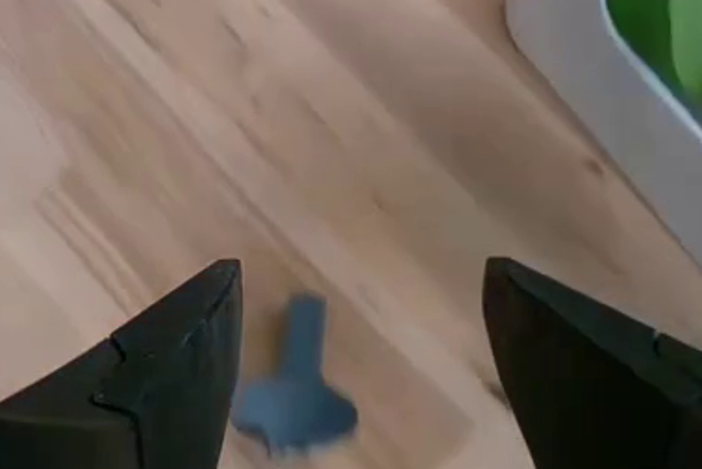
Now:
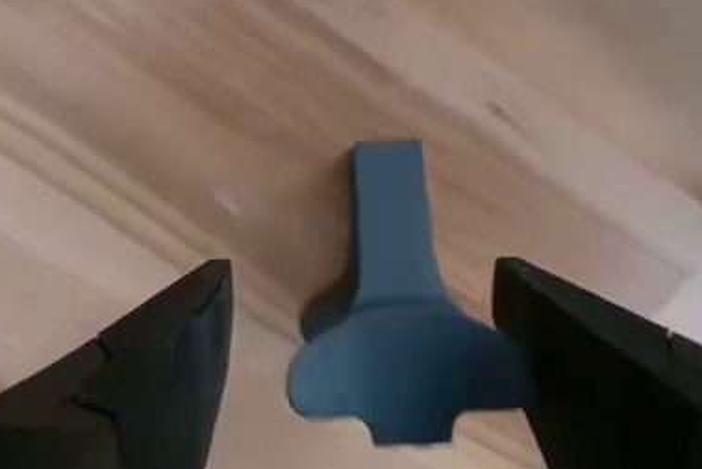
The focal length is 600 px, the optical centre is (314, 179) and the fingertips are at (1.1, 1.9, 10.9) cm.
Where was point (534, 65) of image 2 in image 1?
[387, 271]
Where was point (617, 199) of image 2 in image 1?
[430, 364]
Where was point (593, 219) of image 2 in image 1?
[410, 369]
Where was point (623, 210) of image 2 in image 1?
[433, 372]
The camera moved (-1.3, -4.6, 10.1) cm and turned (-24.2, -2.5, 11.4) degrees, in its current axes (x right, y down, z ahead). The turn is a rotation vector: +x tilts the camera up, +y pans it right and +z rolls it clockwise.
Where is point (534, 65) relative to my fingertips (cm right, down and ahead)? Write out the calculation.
Same point in image 1: (387, 271)
Lens distortion: small
With the camera's turn undone = (387, 271) rotated by (24.2, 2.5, -11.4) degrees = (408, -6)
Disparity in x = 408 − 534 = -126 px
Pixels from centre = 408 − 314 = 94 px
Depth = (focal length × move right − pixels from centre × move ahead) ÷ disparity = (600 × (-1.3) − 94 × 10.1) ÷ (-126) = (-780 − 949.4) ÷ (-126) = -1729.4 ÷ (-126) = 13.7 cm
Right of the camera = (x − centre x) × depth ÷ focal length = (534 − 314) × 13.7 ÷ 600 = 5.0 cm
Down from the camera = (y − centre y) × depth ÷ focal length = (65 − 179) × 13.7 ÷ 600 = -2.6 cm
From the fingertips = (right, down, depth) − fingertips = (5.0, -2.6, 13.7) − (1.1, 1.9, 10.9) = (3.9, -4.5, 2.8) cm
Between the fingers? no
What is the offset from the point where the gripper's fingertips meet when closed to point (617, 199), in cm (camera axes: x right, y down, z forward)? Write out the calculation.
Same point in image 1: (430, 364)
Lens distortion: small
With the camera's turn undone = (430, 364) rotated by (24.2, 2.5, -11.4) degrees = (462, 78)
Disparity in x = 462 − 617 = -155 px
Pixels from centre = 462 − 314 = 148 px
Depth = (focal length × move right − pixels from centre × move ahead) ÷ disparity = (600 × (-1.3) − 148 × 10.1) ÷ (-155) = (-780 − 1494.8) ÷ (-155) = -2274.8 ÷ (-155) = 14.7 cm
Right of the camera = (x − centre x) × depth ÷ focal length = (617 − 314) × 14.7 ÷ 600 = 7.4 cm
Down from the camera = (y − centre y) × depth ÷ focal length = (199 − 179) × 14.7 ÷ 600 = 0.5 cm
From the fingertips = (right, down, depth) − fingertips = (7.4, 0.5, 14.7) − (1.1, 1.9, 10.9) = (6.3, -1.4, 3.8) cm
Between the fingers? no
